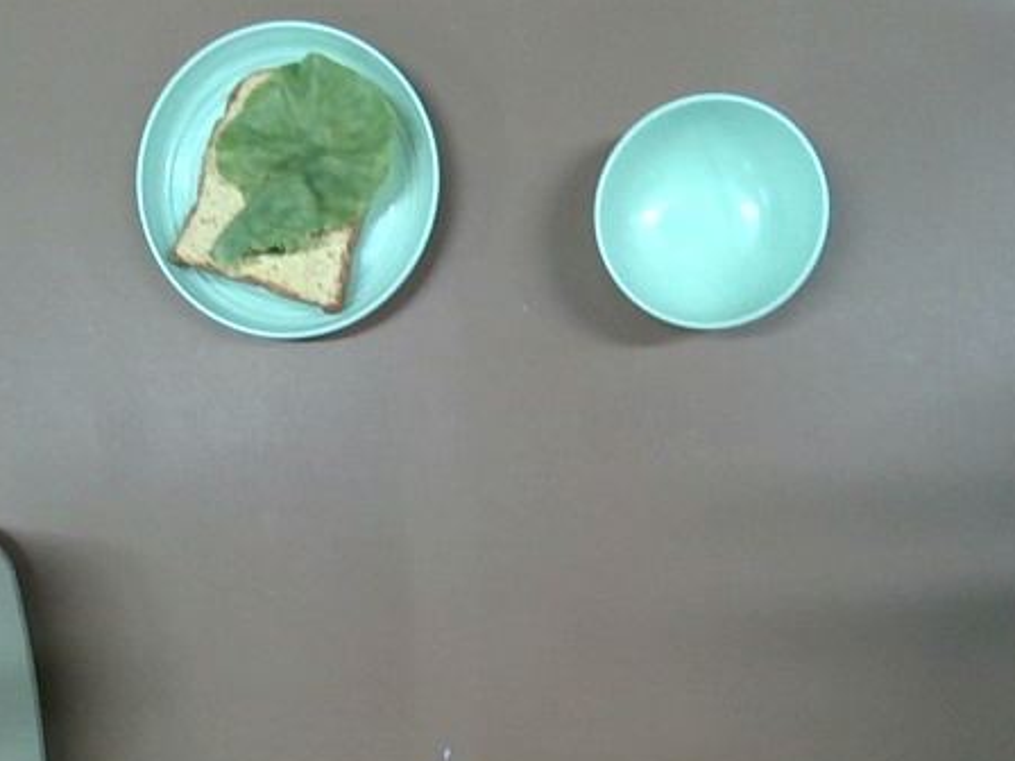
1. Exceeds 29 cm in width: the light blue plate at (186, 114)? (Y/N)
N
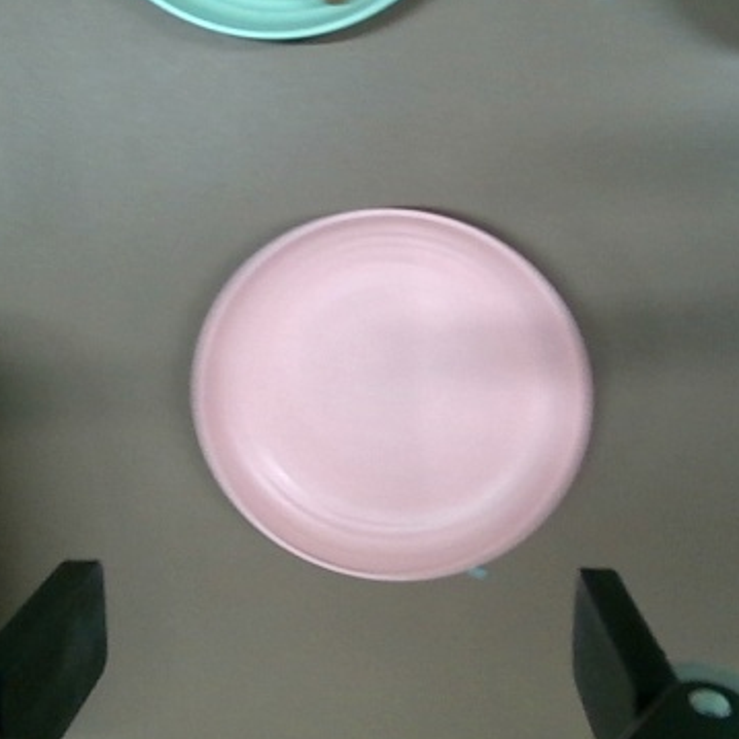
2. Exceeds 10 cm in width: the pink plate? (Y/N)
Y
